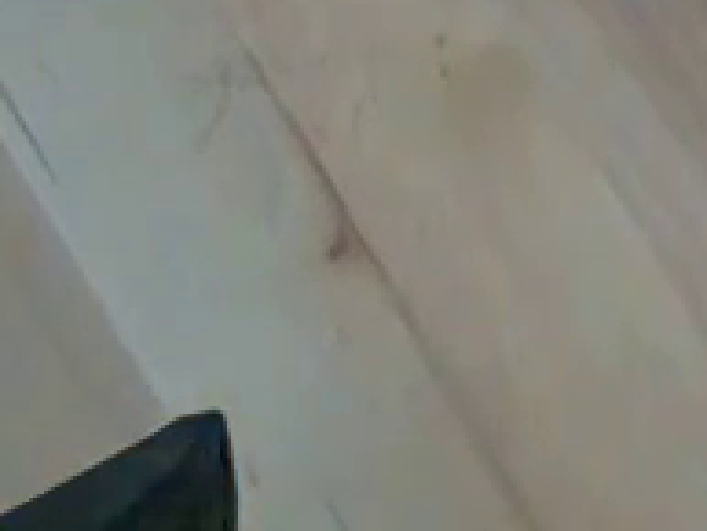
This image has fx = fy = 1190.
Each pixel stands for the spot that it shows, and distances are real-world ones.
how far is it point (426, 422) to point (97, 415)
Roughly is fine.
57 mm
distance camera point (97, 415)
Roughly is fine.
217 mm
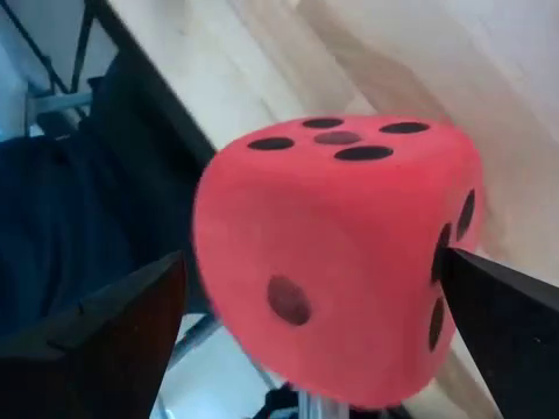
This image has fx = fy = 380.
how far is it point (176, 45) to point (122, 371)
Roughly is fine.
194 mm
distance camera point (176, 45)
Roughly is fine.
219 mm
